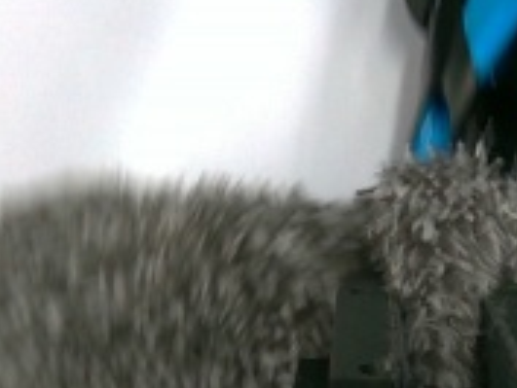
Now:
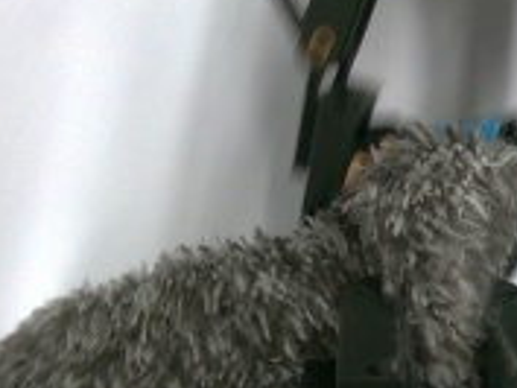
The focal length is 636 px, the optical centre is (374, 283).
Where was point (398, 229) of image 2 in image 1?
moved
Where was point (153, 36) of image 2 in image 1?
out of view
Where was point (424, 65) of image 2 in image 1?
out of view
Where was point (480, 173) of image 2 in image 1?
moved
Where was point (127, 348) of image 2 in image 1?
moved
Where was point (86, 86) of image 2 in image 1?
out of view
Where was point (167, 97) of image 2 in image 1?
out of view
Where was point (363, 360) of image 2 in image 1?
on the gripper
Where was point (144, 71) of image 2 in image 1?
out of view
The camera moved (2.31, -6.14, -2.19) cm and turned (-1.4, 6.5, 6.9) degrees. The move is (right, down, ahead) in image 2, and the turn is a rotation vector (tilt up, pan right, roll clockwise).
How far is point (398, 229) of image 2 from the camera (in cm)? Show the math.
Match in image 1: it moved, so can't triangulate
Depth ~ 8.3 cm
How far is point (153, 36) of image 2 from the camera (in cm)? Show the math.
Match in image 1: out of view, so can't triangulate
Depth ~ 21.1 cm
